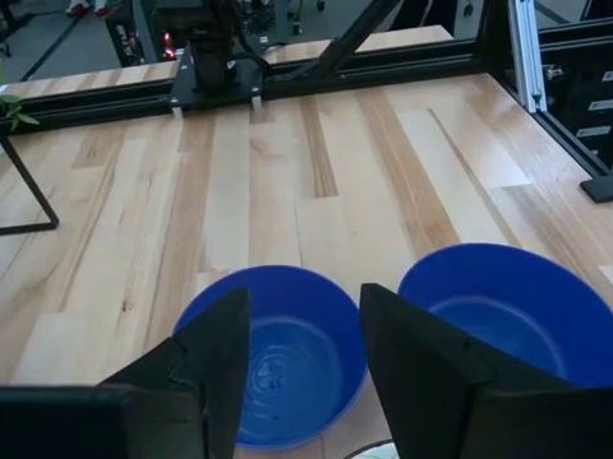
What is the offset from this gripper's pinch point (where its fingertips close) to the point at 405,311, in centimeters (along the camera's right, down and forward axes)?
(2.0, -0.3, -2.1)

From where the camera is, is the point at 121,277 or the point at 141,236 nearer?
the point at 121,277

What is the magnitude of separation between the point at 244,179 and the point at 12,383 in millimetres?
275

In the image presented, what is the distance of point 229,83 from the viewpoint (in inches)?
21.70

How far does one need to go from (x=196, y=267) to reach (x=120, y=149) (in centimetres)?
24.3

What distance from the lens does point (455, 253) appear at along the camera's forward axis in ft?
0.958

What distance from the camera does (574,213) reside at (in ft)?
1.220

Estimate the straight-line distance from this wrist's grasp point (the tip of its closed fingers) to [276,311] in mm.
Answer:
200

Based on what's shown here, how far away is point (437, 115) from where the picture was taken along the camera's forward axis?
1.654ft

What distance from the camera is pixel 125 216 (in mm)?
411

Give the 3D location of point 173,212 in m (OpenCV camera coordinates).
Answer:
(-0.136, -0.018, 0.411)

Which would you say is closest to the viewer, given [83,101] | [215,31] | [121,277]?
[121,277]

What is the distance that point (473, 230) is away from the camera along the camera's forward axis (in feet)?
1.203

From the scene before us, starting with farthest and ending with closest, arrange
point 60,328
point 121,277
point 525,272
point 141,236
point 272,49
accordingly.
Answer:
point 272,49
point 141,236
point 121,277
point 60,328
point 525,272

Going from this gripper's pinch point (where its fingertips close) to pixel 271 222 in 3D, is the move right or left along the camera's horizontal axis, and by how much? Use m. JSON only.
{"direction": "left", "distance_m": 0.035}

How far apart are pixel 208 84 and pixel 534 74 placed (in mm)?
394

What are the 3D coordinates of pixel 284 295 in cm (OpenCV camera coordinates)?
(-1.7, 4.7, 29.7)

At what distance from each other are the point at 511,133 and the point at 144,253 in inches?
15.84

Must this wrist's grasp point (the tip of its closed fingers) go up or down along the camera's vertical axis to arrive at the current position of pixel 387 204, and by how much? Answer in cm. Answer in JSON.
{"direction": "up", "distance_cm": 4.4}

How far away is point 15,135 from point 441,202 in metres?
0.571

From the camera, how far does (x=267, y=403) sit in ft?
0.873

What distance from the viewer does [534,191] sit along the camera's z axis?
39.6 centimetres

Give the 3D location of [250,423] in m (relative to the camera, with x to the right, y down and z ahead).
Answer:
(-0.035, 0.123, 0.257)

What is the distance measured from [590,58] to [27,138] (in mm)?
761

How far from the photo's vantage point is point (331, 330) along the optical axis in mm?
286

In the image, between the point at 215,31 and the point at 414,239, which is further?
the point at 215,31
